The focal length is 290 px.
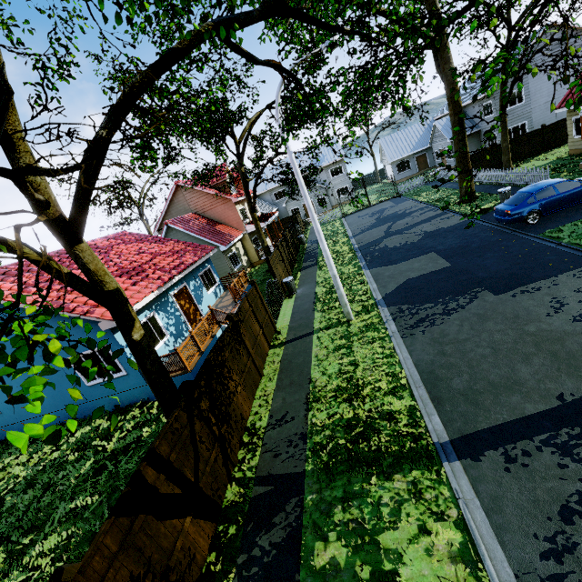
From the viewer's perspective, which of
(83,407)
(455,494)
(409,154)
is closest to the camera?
(455,494)

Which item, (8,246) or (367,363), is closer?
(8,246)

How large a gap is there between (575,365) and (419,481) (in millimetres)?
4391

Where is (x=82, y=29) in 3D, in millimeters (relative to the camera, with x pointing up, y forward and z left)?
(7812, 8695, 6236)

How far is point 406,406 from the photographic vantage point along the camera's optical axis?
7004mm

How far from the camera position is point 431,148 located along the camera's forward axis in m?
40.5

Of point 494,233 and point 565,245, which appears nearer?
point 565,245

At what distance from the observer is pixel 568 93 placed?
19812 mm

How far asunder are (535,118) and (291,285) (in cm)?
3109

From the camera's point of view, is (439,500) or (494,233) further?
(494,233)

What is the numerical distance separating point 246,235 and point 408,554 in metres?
25.1

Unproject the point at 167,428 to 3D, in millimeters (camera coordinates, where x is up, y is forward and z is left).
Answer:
(-2633, 5562, 2355)

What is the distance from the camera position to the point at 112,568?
3.87 metres

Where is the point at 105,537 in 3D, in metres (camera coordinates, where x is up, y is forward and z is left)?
(-3.34, 3.94, 2.52)

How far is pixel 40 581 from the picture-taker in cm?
612

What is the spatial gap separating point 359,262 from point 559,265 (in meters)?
9.50

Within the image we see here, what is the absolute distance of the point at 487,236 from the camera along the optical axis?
14.2 metres

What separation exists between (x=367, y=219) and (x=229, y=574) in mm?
27941

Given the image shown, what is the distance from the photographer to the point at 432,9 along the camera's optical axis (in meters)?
5.96

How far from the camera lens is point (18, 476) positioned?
35.2ft

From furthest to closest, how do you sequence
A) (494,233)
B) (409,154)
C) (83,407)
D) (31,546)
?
(409,154)
(494,233)
(83,407)
(31,546)

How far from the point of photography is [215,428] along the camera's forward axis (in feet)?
22.3

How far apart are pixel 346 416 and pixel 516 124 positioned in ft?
117
